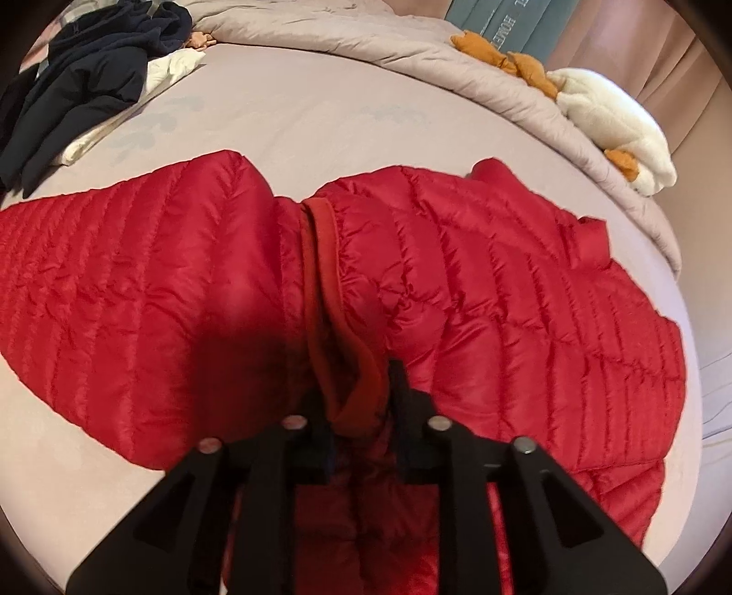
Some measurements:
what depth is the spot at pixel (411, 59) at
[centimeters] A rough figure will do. 37 cm
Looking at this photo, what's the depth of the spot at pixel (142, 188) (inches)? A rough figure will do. 4 in
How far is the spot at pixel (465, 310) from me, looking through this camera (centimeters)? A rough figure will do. 15 cm
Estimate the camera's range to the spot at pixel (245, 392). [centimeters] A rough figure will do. 9 cm
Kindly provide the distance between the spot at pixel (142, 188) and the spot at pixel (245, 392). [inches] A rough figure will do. 5 in
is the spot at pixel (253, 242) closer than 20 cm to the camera yes
